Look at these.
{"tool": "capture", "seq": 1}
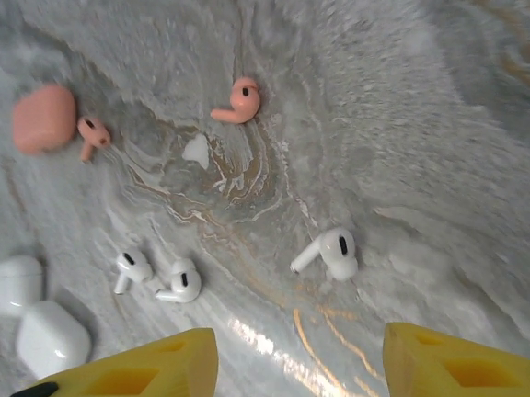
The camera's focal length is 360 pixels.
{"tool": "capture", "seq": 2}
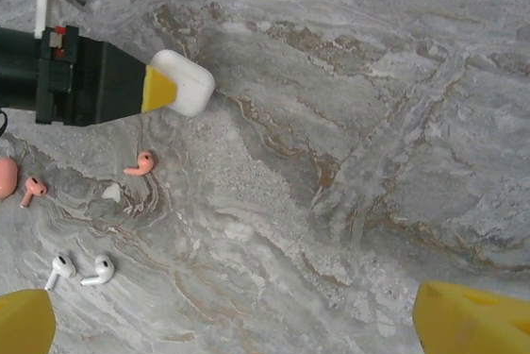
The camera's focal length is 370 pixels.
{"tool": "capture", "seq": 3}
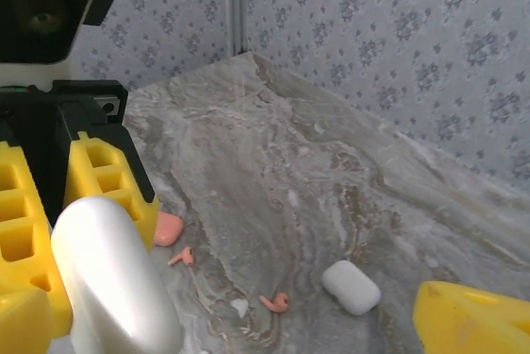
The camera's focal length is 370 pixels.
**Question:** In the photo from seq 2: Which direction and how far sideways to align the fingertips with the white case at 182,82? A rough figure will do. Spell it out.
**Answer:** Four centimetres left.

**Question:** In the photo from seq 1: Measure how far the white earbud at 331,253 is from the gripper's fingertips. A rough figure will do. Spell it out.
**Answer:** Six centimetres.

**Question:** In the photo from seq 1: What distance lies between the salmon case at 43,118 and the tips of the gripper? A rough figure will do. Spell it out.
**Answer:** Twenty-six centimetres.

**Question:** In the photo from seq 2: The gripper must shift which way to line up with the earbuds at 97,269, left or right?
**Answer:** Left.

